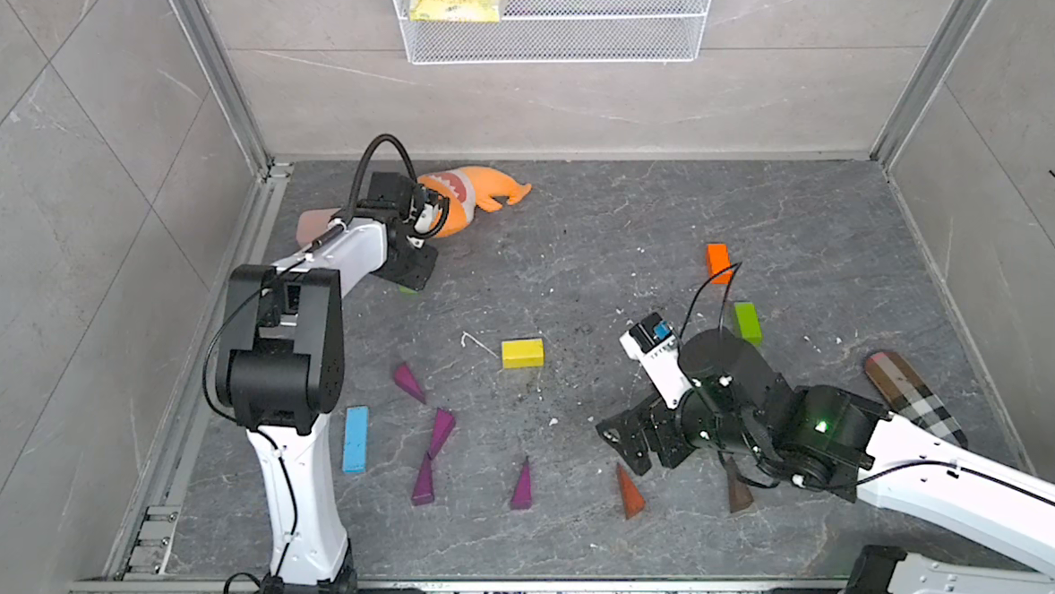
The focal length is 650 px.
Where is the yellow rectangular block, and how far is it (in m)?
(531, 354), 0.951 m
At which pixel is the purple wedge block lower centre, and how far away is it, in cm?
(523, 492), 83.2 cm
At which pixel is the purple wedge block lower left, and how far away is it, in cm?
(424, 493), 82.7 cm
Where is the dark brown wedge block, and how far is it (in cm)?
(741, 495), 82.0 cm
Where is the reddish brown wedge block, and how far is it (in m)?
(633, 500), 0.824 m
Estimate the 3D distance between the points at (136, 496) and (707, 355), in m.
0.814
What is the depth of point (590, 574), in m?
0.788
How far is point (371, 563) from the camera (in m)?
0.800
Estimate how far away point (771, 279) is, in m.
1.064
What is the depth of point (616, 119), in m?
1.206
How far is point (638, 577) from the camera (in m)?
0.789
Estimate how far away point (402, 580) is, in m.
0.786
